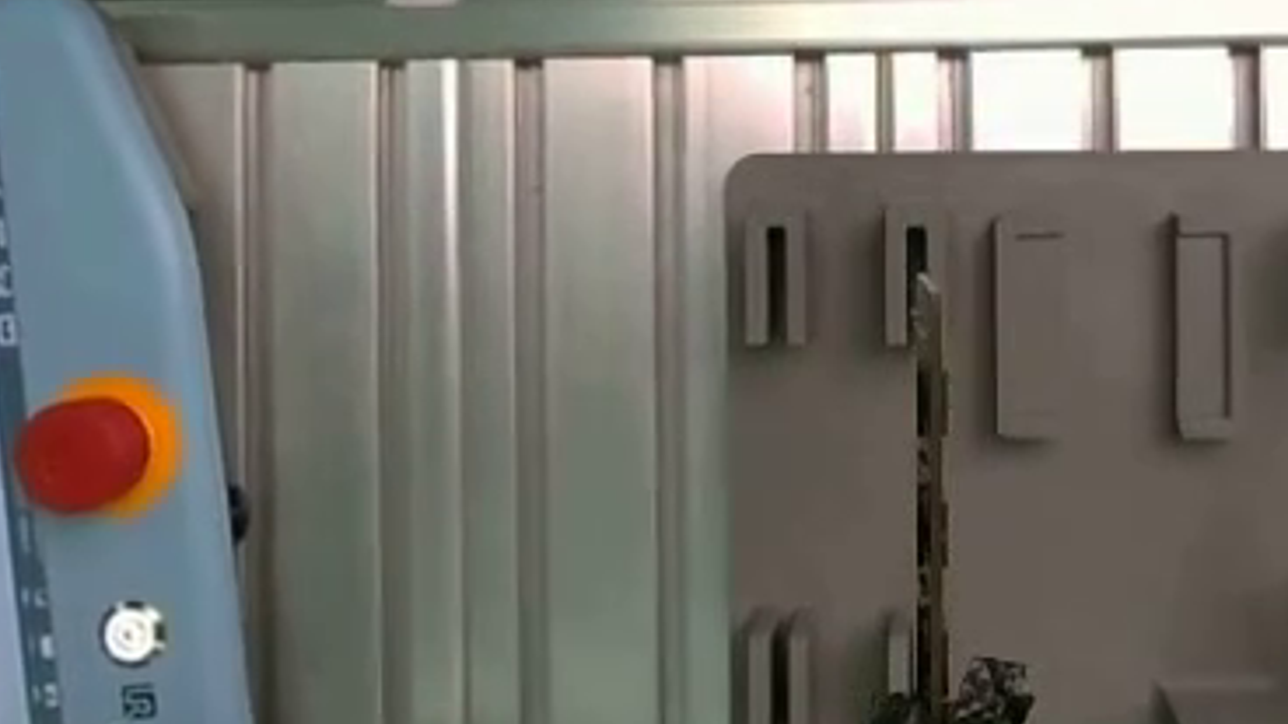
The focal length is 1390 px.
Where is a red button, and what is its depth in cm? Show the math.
Location: (82, 452)
Opposite edges: (82, 400), (82, 512)
Apparent size = 512 - 400 = 112 px
Physical size ≈ 2.8 cm
Distance = focal length * physical size / apparent size = 1390 * 2.8 / 112 = 34.7 cm
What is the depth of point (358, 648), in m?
0.39
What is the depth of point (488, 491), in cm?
38.8
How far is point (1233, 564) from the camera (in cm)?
37.0
